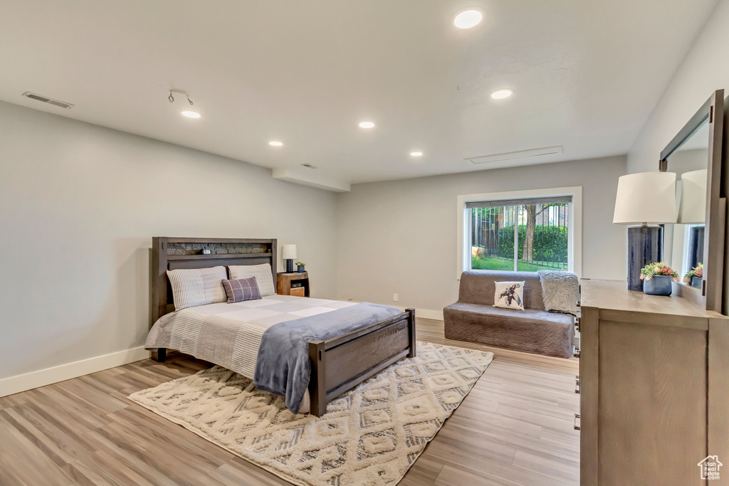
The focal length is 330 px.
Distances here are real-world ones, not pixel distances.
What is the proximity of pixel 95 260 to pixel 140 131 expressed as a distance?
139 cm

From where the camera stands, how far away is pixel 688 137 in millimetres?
1753

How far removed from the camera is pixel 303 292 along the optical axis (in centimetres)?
532

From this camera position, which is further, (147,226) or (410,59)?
(147,226)

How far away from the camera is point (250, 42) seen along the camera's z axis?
1.88 metres

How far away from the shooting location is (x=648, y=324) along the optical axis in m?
1.26

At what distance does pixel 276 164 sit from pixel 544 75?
12.0 ft

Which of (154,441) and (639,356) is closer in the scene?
(639,356)

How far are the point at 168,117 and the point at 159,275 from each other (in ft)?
5.46

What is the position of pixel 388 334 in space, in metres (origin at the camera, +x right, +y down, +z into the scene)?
(0.24, 0.91, 3.29)

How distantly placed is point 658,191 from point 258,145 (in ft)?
12.0

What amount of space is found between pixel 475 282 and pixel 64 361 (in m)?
4.79

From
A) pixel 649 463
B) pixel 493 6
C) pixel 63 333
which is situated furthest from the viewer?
pixel 63 333

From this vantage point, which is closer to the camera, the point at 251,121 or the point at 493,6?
the point at 493,6

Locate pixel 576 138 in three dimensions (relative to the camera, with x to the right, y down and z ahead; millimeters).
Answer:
(2308, -1140, 3580)

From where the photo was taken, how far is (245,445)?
6.87 ft

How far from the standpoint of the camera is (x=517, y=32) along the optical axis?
1.77 m

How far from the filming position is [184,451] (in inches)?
80.7

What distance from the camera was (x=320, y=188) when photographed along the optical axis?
6.10 m

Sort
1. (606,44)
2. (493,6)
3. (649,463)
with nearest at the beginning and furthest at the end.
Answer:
(649,463), (493,6), (606,44)

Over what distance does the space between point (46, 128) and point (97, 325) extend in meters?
1.91

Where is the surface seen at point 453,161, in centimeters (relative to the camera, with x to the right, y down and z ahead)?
(124, -114, 459)

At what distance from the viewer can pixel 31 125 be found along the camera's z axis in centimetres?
289
